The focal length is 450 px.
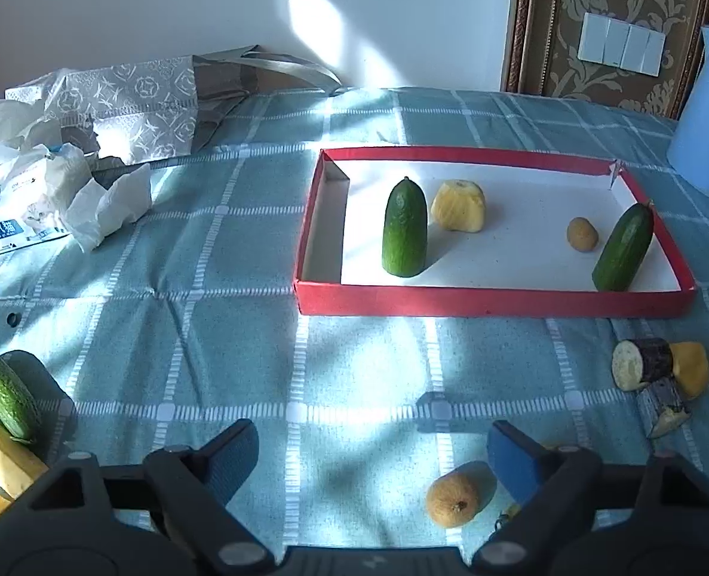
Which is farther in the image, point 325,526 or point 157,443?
point 157,443

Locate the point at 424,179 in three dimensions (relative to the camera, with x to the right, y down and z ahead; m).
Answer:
(0.068, -0.108, 0.426)

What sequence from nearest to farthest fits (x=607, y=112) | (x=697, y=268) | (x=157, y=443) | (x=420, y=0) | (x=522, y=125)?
(x=157, y=443) < (x=697, y=268) < (x=522, y=125) < (x=607, y=112) < (x=420, y=0)

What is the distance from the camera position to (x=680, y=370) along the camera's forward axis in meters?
0.242

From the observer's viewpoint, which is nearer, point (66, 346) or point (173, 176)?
point (66, 346)

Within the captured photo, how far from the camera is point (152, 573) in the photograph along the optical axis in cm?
5.1

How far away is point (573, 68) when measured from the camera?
63.1 centimetres

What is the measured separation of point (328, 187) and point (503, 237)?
171 millimetres

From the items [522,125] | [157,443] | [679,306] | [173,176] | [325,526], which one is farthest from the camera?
[522,125]

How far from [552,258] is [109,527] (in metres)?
0.360

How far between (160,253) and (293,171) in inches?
6.29

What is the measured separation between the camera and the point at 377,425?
0.257 meters

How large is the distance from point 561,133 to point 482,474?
0.468 metres

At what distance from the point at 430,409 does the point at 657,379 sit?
15.2 centimetres

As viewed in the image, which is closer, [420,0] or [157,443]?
[157,443]

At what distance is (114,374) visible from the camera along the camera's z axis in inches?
11.21

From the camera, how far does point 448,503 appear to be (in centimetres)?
20.0

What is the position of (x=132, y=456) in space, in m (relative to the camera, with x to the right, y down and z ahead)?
(-0.142, 0.104, 0.243)

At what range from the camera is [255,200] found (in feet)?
1.372

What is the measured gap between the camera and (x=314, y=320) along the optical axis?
1.026 ft

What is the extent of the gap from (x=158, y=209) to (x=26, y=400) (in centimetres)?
23.6

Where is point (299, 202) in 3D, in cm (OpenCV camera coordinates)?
(-5.2, -8.1, 41.4)

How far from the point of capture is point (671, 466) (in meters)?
0.072
